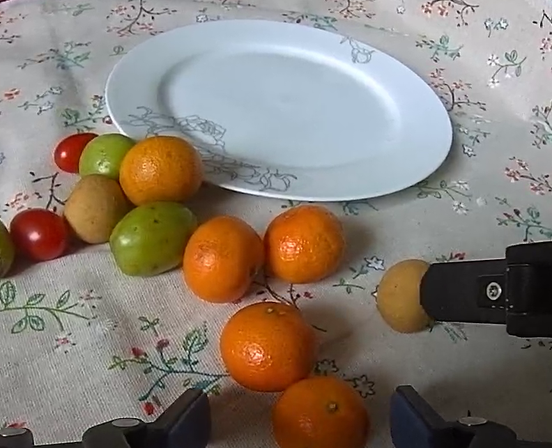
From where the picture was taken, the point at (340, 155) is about 28.0 cm away.
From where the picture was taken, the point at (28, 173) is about 24.2 cm away.
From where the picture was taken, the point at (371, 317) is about 20.5 cm away.
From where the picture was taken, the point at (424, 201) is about 26.6 cm away.
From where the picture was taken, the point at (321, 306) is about 20.6 cm away.
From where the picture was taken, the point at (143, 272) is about 19.9 cm away.
